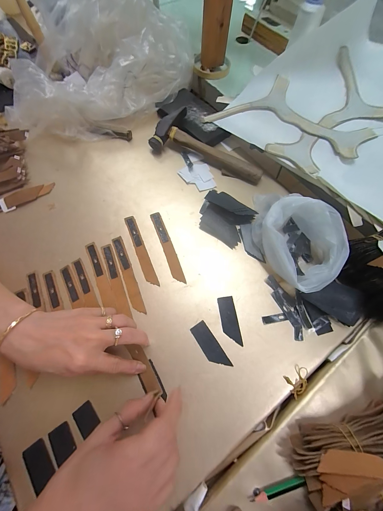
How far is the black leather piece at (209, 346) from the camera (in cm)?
26.7
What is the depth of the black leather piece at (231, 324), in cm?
27.8
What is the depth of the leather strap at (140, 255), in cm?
31.6
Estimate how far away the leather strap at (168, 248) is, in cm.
31.9
